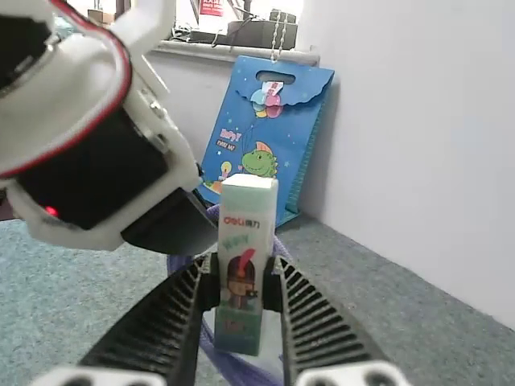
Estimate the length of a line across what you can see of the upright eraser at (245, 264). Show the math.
Physical size ≈ 1.6 cm
Endpoints: (218, 262), (265, 266)
Size in the image = sqrt((265 - 218)^2 + (266 - 262)^2) = 47 px
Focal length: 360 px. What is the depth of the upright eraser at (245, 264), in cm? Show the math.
Depth = focal length * physical size / size in the image = 360 * 1.6 / 47 = 12.3 cm
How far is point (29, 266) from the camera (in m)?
0.443
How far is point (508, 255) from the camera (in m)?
0.427
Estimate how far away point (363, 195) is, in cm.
56.7
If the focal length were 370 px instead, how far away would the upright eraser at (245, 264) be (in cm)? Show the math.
Depth = focal length * physical size / size in the image = 370 * 1.6 / 47 = 12.6 cm
